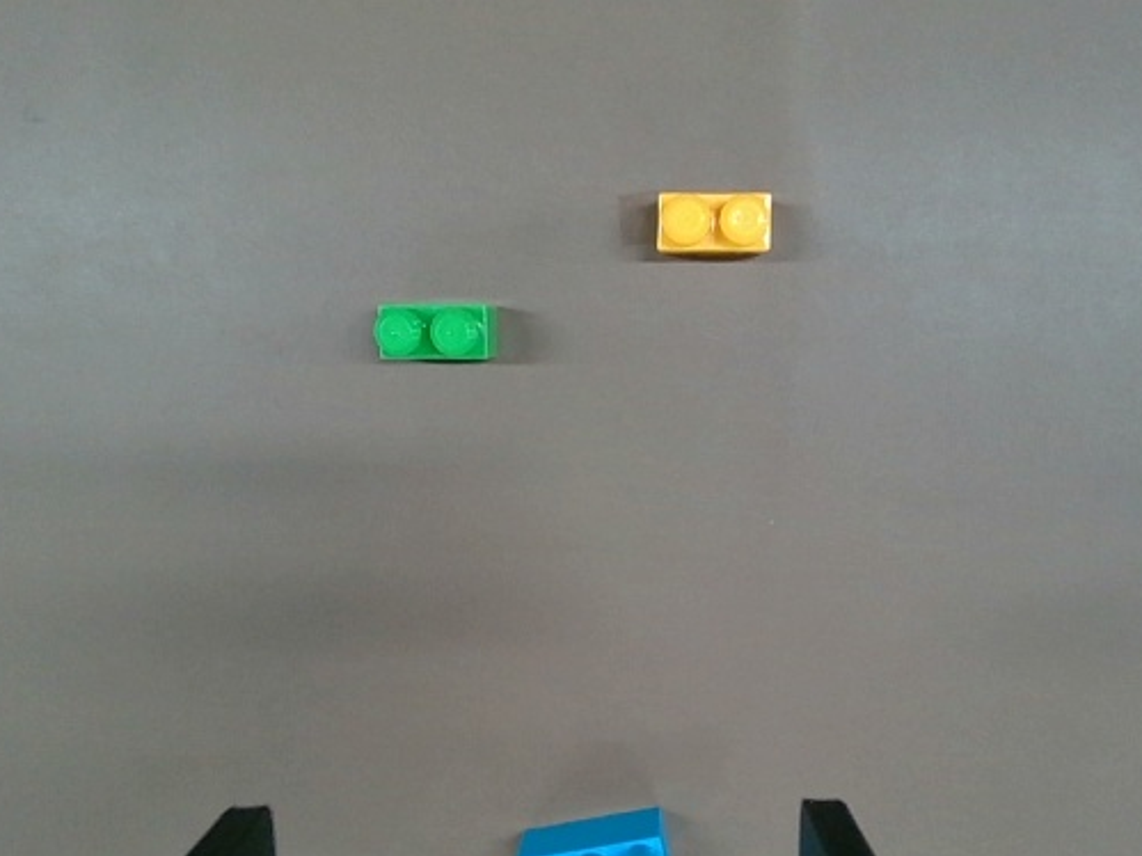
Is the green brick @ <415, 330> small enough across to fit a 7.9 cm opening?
yes

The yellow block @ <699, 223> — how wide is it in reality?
~3.4 cm

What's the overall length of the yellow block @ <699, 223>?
~6.0 cm

